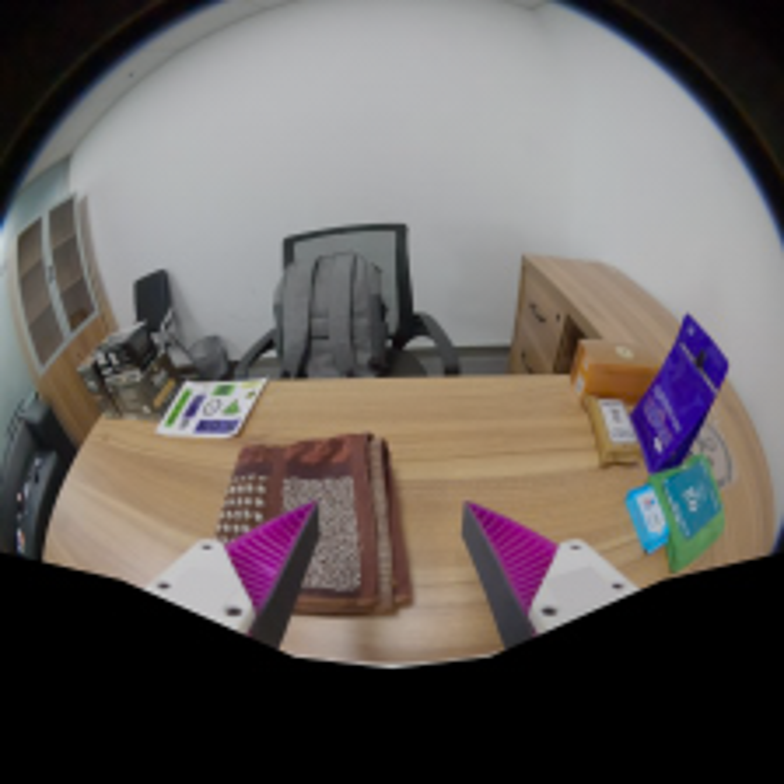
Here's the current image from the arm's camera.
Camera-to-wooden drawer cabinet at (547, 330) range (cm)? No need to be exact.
88

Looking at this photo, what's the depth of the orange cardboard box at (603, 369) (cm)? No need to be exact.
36

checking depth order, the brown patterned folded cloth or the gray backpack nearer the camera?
brown patterned folded cloth

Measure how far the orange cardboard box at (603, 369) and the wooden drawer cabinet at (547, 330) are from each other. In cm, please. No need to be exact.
58

